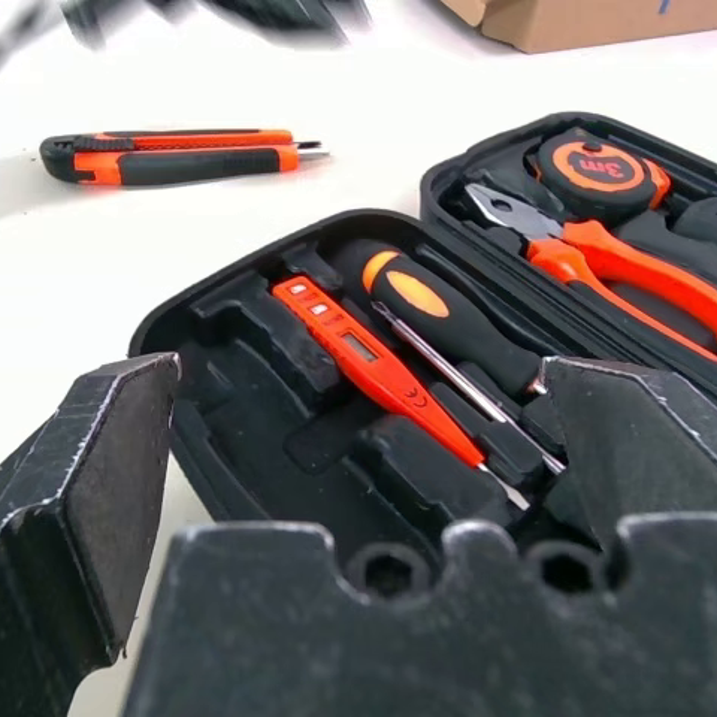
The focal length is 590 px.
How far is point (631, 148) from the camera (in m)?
0.31
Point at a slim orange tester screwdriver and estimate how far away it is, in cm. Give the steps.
Location: (356, 356)
Opposite edges: (361, 391), (395, 357)
Apparent span = sqrt((395 - 361)^2 + (391 - 357)^2) = 48 px
Actual span: about 1.8 cm
Depth = focal length * actual span / apparent span = 590 * 1.8 / 48 = 22.1 cm
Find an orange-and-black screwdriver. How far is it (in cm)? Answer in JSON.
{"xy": [445, 320], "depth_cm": 22.5}
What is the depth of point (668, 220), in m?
0.28
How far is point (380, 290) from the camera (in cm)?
23.8
